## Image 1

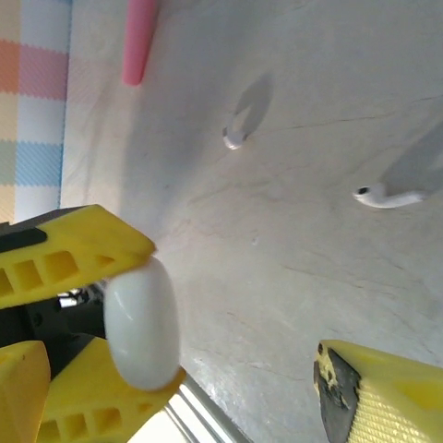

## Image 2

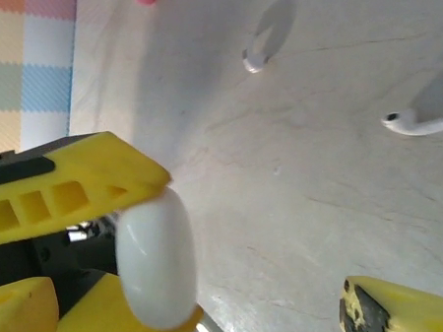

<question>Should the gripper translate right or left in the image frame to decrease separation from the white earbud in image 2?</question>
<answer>right</answer>
